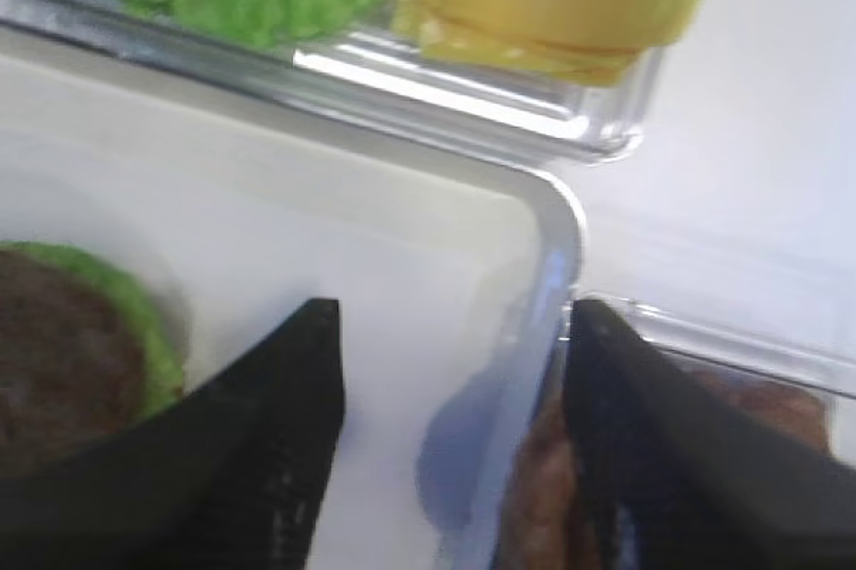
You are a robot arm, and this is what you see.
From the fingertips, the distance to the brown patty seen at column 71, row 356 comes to 7 inches.
